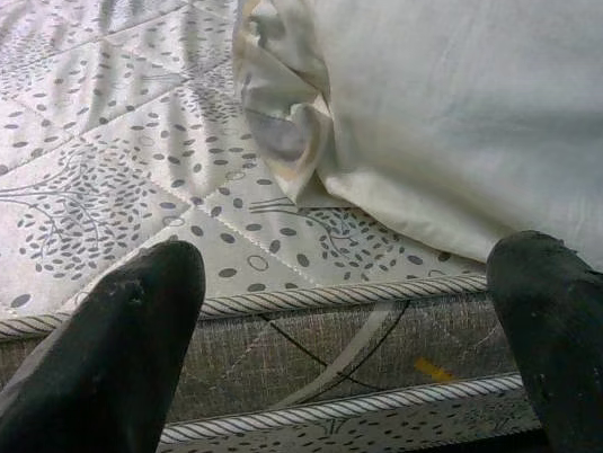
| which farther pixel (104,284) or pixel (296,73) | Pixel (296,73) |
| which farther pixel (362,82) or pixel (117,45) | Pixel (117,45) |
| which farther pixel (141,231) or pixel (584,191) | Pixel (141,231) |
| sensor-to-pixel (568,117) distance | 19.7 cm |
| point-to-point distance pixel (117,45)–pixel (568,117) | 34.5 cm |
